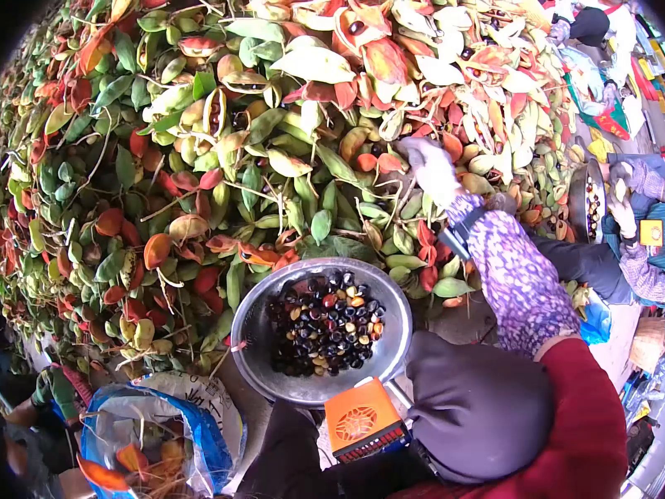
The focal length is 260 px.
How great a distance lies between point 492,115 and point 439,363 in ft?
1.545

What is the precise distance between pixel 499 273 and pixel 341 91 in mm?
347

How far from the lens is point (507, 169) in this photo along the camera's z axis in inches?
17.75

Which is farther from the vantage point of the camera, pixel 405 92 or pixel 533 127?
pixel 533 127

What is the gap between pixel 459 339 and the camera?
2.080 feet

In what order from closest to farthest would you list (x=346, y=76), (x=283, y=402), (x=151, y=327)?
1. (x=346, y=76)
2. (x=151, y=327)
3. (x=283, y=402)

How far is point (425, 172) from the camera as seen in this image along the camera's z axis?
0.398 m

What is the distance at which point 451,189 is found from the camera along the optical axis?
1.266ft

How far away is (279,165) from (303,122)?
3.32 inches

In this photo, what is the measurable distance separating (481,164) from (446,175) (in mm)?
171

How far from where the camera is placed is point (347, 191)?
535 millimetres

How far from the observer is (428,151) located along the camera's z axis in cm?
38.9

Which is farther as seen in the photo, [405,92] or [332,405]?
[405,92]

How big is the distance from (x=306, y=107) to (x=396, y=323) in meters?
0.441

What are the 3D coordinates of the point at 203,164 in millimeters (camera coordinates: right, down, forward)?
(-222, -148, 382)

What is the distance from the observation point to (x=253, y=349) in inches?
18.65

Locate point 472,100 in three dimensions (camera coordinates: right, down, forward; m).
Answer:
(0.267, -0.297, 0.383)

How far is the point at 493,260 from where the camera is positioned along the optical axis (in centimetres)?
31.9

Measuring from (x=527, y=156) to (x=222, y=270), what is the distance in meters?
0.724

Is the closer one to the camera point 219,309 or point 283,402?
point 283,402

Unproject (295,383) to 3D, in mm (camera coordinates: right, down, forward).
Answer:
(-87, 301, 517)

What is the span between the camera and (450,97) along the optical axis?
394 mm

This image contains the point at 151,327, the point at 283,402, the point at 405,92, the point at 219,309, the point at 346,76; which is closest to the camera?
the point at 346,76
